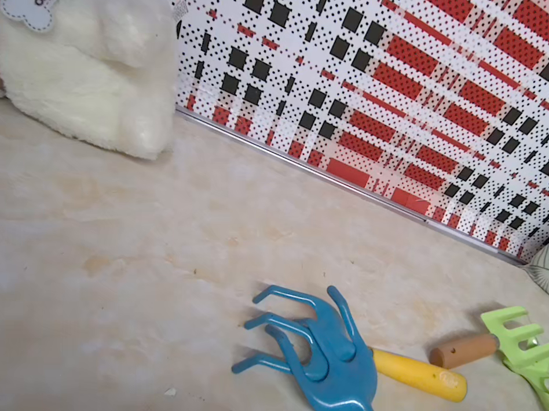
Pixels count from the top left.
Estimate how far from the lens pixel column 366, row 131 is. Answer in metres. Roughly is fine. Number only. 0.56
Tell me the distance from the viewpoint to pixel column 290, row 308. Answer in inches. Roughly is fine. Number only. 14
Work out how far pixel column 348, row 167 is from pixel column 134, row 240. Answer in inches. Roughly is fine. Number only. 14
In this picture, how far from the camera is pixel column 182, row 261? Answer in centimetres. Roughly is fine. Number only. 35
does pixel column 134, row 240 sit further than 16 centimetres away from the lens yes
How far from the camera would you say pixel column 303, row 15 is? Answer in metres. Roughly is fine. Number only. 0.49
